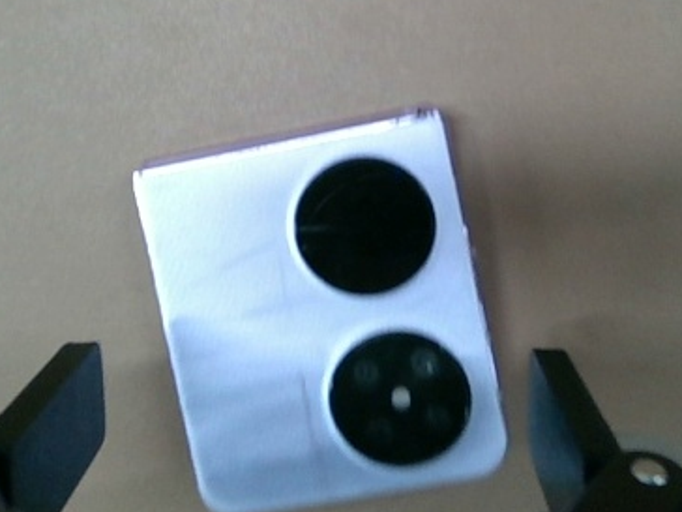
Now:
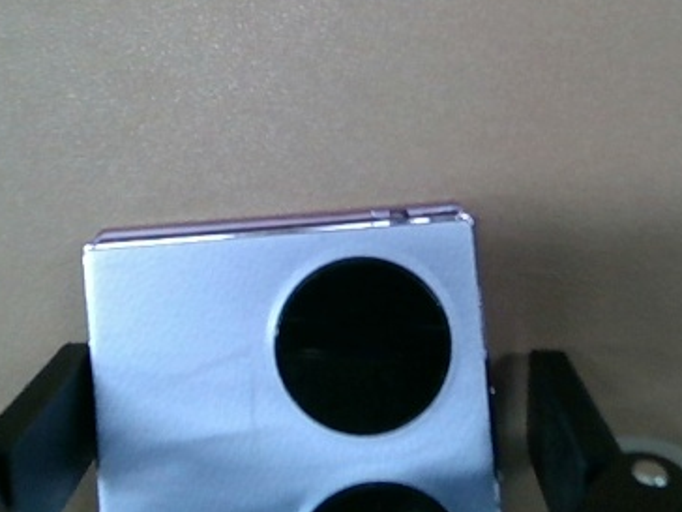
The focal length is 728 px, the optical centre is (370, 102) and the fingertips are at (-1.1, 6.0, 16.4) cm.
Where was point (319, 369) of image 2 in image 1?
[331, 248]
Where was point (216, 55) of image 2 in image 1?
[230, 4]
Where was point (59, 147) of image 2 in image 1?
[108, 91]
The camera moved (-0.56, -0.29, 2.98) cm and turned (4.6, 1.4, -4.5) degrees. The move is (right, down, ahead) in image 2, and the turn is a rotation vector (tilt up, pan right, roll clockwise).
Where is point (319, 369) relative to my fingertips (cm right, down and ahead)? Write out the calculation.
Same point in image 1: (331, 248)
Lens distortion: small
Corrected for the turn = (331, 248) rotated by (-4.6, -1.4, 4.5) degrees = (298, 306)
Parallax in y = 306 − 369 = -63 px
Pixels from centre = 306 − 102 = 204 px
Depth = (focal length × move down − pixels from centre × move ahead) / parallax = (728 × (-0.29) − 204 × 2.98) / (-63) = (-211.12 − 607.92) / (-63) = -819.04 / (-63) = 13.0 cm
Right of the camera = (x − centre x) × depth / focal length = (319 − 370) × 13.0 / 728 = -0.9 cm
Down from the camera = (y − centre y) × depth / focal length = (369 − 102) × 13.0 / 728 = 4.8 cm
From the fingertips = (right, down, depth) − fingertips = (-0.9, 4.8, 13.0) − (-1.1, 6.0, 16.4) = (0.2, -1.2, -3.4) cm
Between the fingers? maybe
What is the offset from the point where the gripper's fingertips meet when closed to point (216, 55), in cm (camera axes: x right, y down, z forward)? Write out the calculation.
Same point in image 1: (230, 4)
Lens distortion: small
Corrected for the turn = (230, 4) rotated by (-4.6, -1.4, 4.5) degrees = (219, 51)
Parallax in y = 51 − 55 = -4 px, too small to triangulate
Depth by eye ≈ 15.5 cm
Right of the camera = (x − centre x) × depth / focal length = (216 − 370) × 15.5 / 728 = -3.3 cm
Down from the camera = (y − centre y) × depth / focal length = (55 − 102) × 15.5 / 728 = -1.0 cm
From the fingertips = (right, down, depth) − fingertips = (-3.3, -1.0, 15.5) − (-1.1, 6.0, 16.4) = (-2.2, -7.0, -0.9) cm
Between the fingers? no
